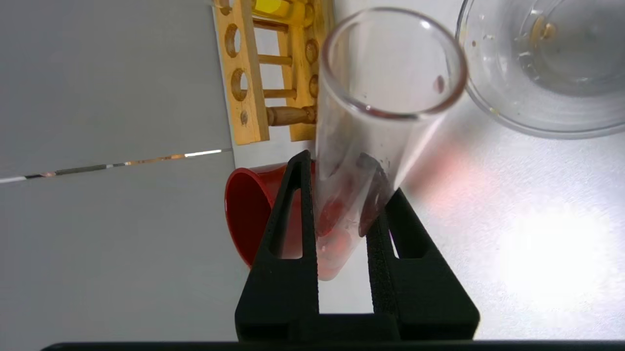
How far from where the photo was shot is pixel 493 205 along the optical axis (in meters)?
0.19

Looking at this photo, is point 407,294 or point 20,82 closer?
point 407,294

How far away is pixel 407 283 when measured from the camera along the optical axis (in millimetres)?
74

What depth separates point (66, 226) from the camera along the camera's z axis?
0.32 meters

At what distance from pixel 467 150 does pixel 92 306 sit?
0.40 metres

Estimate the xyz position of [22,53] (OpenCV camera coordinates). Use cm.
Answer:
(-27.2, -11.4, 29.7)

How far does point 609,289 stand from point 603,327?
0.070ft

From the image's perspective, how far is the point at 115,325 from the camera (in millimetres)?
353

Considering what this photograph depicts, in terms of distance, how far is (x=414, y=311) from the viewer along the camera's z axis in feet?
0.22

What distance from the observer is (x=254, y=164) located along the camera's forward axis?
0.40 m

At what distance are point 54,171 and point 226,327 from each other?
11.31 inches

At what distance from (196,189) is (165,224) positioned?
56 millimetres

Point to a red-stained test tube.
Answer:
(376, 122)

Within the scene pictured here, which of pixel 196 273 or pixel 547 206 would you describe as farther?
pixel 196 273

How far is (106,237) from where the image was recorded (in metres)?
0.34

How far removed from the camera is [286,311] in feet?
0.23

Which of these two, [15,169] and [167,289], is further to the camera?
[167,289]

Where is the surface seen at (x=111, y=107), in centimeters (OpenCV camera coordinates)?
(-21.7, -7.2, 34.2)
